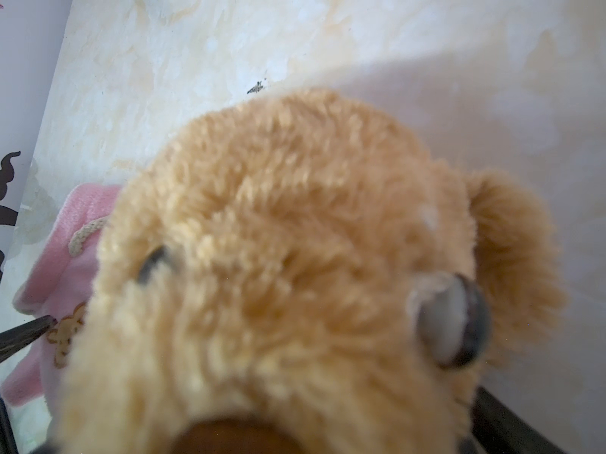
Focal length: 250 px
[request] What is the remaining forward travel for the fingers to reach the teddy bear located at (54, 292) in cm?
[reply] 7.5 centimeters
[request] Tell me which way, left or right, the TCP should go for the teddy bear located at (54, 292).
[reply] Left
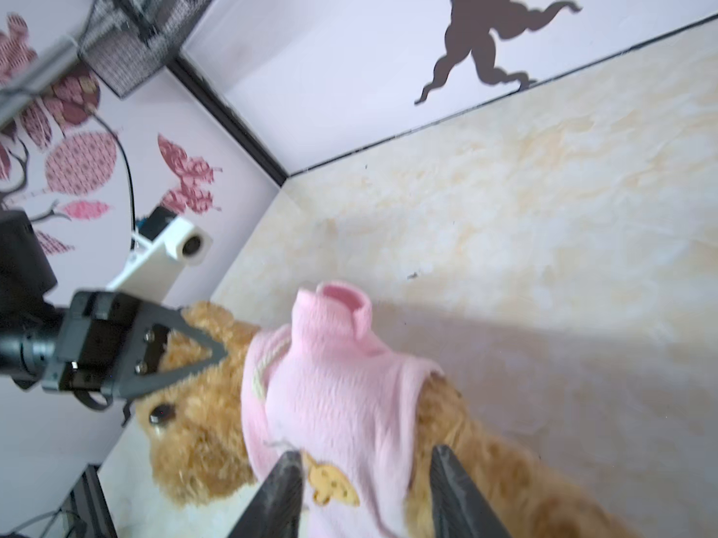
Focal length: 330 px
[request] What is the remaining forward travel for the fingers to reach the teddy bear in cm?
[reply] 6.3 centimeters
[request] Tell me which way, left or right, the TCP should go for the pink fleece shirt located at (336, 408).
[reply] Left
